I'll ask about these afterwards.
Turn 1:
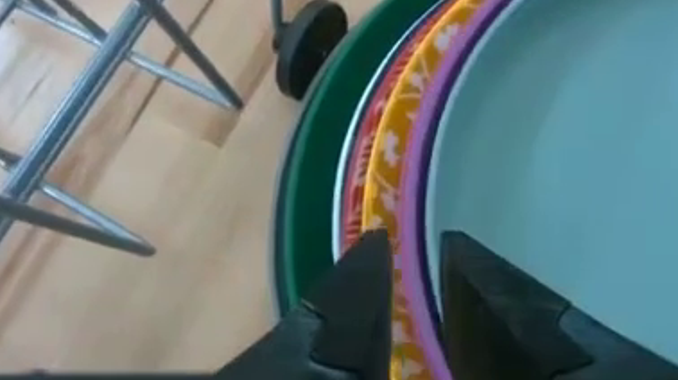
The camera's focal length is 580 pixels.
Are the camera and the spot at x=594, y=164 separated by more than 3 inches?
Yes
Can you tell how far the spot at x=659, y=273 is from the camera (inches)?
Approx. 6 inches
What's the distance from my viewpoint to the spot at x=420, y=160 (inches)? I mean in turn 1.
Approx. 6 inches
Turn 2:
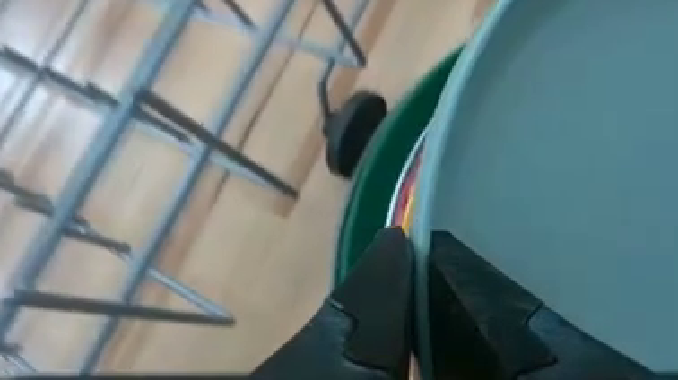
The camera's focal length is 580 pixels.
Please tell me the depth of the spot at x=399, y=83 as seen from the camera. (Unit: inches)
Approx. 12 inches
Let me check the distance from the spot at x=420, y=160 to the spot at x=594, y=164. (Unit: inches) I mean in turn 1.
Approx. 2 inches
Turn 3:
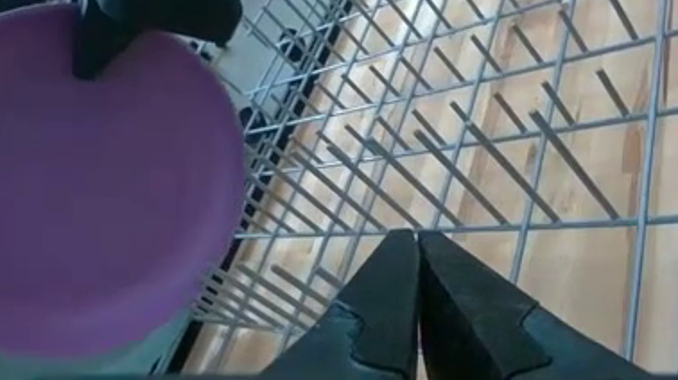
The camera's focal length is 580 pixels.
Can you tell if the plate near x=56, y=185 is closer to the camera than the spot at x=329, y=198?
Yes
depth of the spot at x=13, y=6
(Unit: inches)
Approx. 103 inches
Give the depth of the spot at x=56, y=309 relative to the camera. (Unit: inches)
Approx. 14 inches
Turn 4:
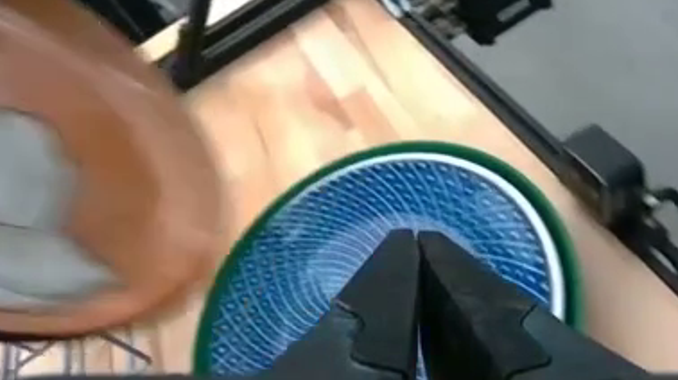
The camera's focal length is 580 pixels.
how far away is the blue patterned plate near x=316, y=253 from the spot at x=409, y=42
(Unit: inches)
Approx. 10 inches
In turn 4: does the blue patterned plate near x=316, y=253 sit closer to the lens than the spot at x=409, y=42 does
Yes
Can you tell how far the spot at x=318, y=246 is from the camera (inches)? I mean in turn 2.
Approx. 12 inches
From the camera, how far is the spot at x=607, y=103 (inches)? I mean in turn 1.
Approx. 7 inches
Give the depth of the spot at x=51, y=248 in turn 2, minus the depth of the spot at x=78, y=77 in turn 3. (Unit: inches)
-7 inches
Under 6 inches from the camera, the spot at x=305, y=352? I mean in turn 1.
Yes
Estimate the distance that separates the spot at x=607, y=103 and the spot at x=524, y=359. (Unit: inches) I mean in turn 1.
Approx. 5 inches
